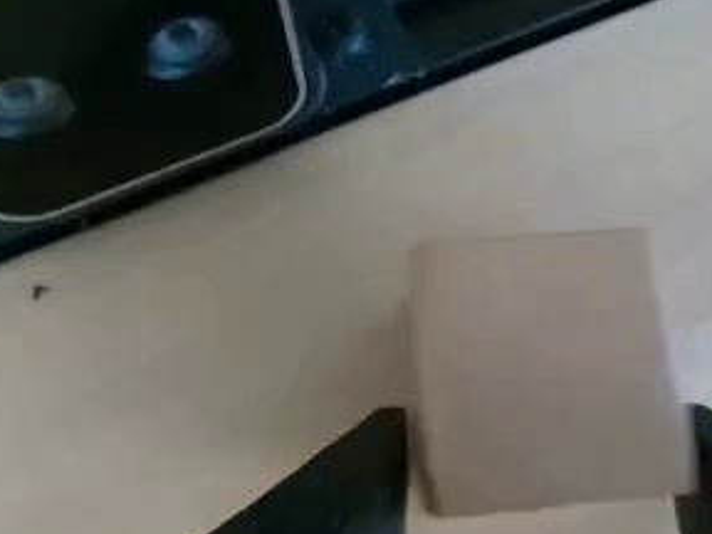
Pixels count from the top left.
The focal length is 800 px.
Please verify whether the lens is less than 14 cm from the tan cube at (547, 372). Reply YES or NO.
YES
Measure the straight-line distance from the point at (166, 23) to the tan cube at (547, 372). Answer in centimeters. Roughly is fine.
5 cm
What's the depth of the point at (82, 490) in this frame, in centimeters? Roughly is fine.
11 cm
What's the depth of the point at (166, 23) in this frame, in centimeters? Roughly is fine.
9 cm
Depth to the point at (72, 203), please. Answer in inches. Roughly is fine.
4 in
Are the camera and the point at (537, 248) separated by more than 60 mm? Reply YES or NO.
YES
